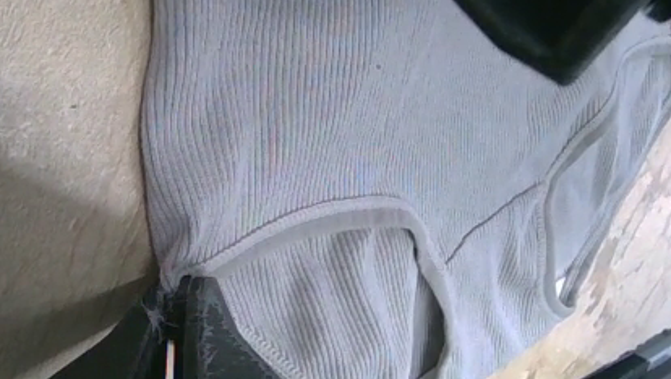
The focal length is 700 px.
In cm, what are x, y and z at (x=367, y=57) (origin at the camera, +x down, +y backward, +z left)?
(-3.2, -17.1, -0.7)

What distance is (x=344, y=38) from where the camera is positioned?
162mm

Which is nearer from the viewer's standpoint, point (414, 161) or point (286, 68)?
point (286, 68)

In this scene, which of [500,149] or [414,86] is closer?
[414,86]

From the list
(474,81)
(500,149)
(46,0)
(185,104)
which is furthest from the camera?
(500,149)

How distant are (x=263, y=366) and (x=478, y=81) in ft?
0.459

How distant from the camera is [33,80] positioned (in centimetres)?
11.0

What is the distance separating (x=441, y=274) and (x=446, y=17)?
86 millimetres

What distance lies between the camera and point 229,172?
0.491 ft

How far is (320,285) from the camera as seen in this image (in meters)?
0.191

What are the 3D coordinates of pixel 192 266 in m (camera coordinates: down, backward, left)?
(0.017, -0.151, 0.032)

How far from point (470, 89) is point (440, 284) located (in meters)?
0.065

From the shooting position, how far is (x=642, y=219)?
1.350 feet

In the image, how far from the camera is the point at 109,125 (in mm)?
125

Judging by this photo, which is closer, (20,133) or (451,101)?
(20,133)

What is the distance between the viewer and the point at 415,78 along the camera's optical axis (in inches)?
7.49

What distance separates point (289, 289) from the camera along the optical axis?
0.182m

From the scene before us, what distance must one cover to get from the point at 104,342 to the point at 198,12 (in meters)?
0.063

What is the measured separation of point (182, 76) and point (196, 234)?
3.6cm

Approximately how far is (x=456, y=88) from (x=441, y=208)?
1.57 inches

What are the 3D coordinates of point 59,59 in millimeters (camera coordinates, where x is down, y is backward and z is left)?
(-22, -112, 47)

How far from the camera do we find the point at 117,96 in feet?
0.407

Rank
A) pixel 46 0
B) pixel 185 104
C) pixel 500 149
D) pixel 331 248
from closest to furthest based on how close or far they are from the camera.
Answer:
1. pixel 46 0
2. pixel 185 104
3. pixel 331 248
4. pixel 500 149
